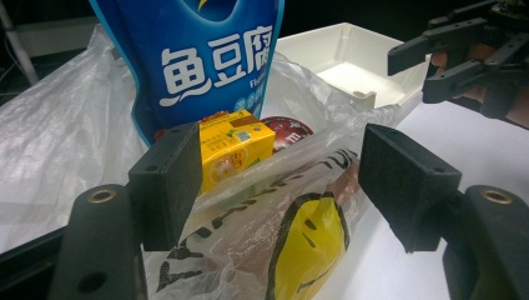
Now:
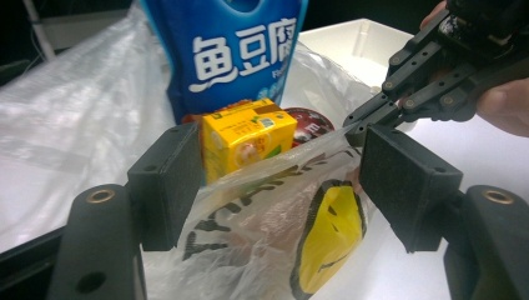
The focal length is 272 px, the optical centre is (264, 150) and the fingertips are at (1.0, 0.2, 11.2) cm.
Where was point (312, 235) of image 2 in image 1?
[285, 254]
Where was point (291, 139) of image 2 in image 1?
[270, 151]
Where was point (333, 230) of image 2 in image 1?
[309, 246]
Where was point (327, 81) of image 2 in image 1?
[308, 91]
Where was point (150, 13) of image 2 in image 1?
[110, 30]
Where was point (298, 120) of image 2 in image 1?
[278, 131]
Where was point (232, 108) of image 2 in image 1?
[207, 121]
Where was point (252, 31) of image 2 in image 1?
[226, 41]
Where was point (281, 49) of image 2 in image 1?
[258, 57]
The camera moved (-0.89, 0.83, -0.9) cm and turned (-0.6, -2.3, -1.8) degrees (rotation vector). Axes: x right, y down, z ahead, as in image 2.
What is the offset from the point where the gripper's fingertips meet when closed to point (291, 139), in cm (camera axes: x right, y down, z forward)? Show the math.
Same point in image 1: (270, 151)
Lens distortion: small
With the camera's turn undone = (270, 151) rotated by (0.6, 2.3, 1.8) degrees = (281, 149)
Shift in x = 281 - 291 = -10 px
Pixels from centre = 281 - 264 = 17 px
Depth = (focal length * move right - pixels from centre * move ahead) / shift = (272 * (-0.89) - 17 * (-0.9)) / (-10) = (-242.08 - (-15.3)) / (-10) = -226.78 / (-10) = 22.7 cm
Right of the camera = (x - centre x) * depth / focal length = (291 - 264) * 22.7 / 272 = 2.3 cm
Down from the camera = (y - centre y) * depth / focal length = (139 - 150) * 22.7 / 272 = -0.9 cm
Offset = (right, down, depth) - fingertips = (2.3, -0.9, 22.7) - (1.0, 0.2, 11.2) = (1.3, -1.1, 11.5) cm
Is that point where the fingertips would close? no
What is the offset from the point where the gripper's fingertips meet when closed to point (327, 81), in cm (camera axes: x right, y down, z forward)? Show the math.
Same point in image 1: (308, 91)
Lens distortion: small
With the camera's turn undone = (308, 91) rotated by (0.6, 2.3, 1.8) degrees = (321, 89)
Shift in y = 89 - 81 = 8 px, too small to triangulate
Estimated depth ~ 28.9 cm
Right of the camera = (x - centre x) * depth / focal length = (327 - 264) * 28.9 / 272 = 6.7 cm
Down from the camera = (y - centre y) * depth / focal length = (81 - 150) * 28.9 / 272 = -7.3 cm
Offset = (right, down, depth) - fingertips = (6.7, -7.3, 28.9) - (1.0, 0.2, 11.2) = (5.7, -7.5, 17.7) cm
Is that point where the fingertips would close? no
